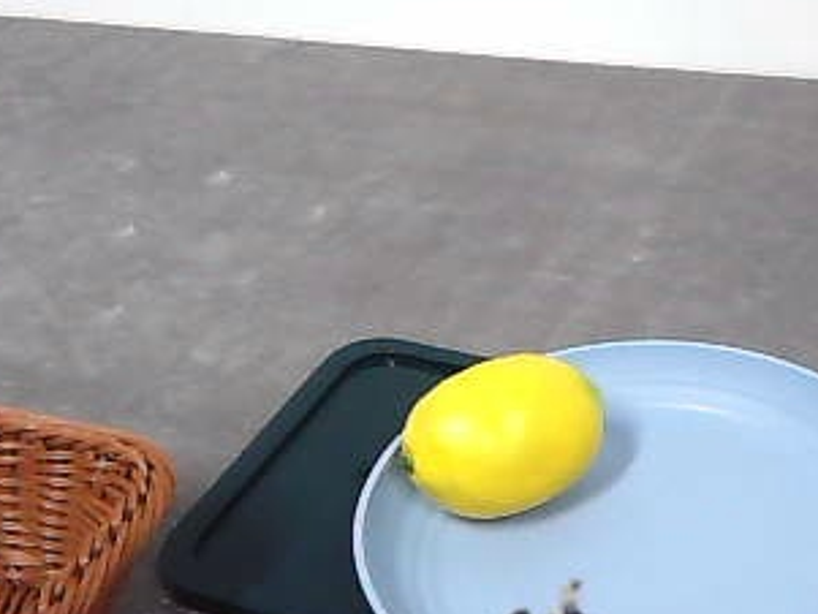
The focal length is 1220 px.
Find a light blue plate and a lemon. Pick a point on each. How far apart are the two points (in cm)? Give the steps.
Light blue plate: at (751, 533), depth ≈ 43.6 cm
Lemon: at (504, 436), depth ≈ 41.9 cm
Offset in the image plane ≈ 9.4 cm
Depth offset = 43.6 − 41.9 = 1.7 cm
Distance = √(offset in the image plane² + depth offset²) = √(9.4² + 1.7²) = 9.6 cm
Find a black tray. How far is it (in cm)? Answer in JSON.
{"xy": [262, 558], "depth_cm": 44.7}
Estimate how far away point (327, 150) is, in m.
0.726
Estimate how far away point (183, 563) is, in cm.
44.4
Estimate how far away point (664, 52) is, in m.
0.793
